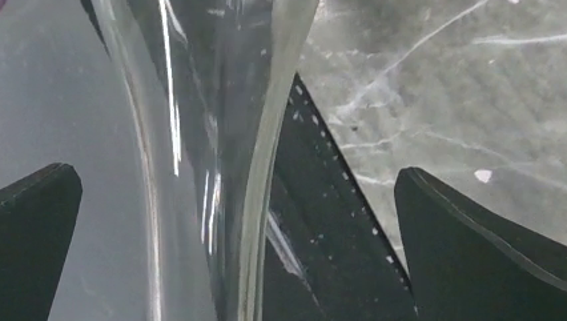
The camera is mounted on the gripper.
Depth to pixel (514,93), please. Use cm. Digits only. 34.0
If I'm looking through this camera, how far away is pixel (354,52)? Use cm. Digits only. 36.3
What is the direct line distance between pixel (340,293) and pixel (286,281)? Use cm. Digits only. 3.8
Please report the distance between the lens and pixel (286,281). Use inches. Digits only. 16.4
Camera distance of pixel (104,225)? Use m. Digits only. 0.461
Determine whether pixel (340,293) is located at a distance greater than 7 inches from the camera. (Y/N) Y
